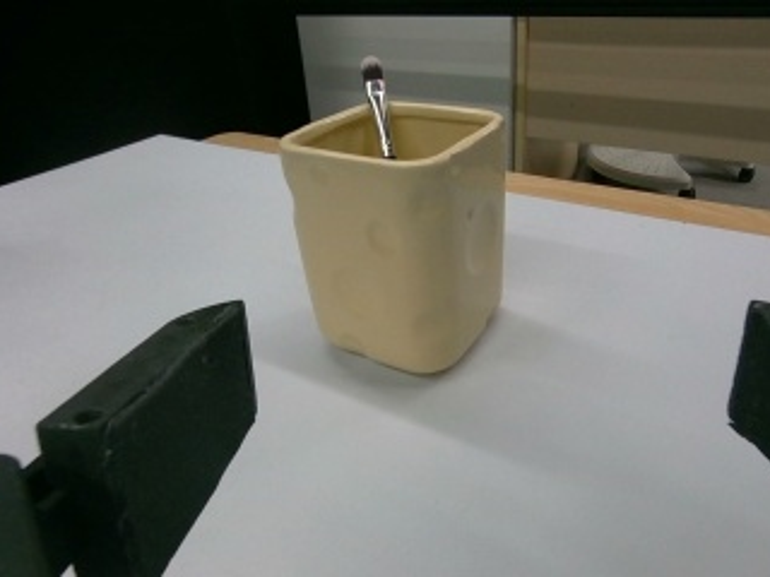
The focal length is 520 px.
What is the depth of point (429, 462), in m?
0.21
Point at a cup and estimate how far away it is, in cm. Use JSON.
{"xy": [398, 232], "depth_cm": 20.3}
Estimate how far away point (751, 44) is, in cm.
114.7
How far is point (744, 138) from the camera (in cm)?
125.4
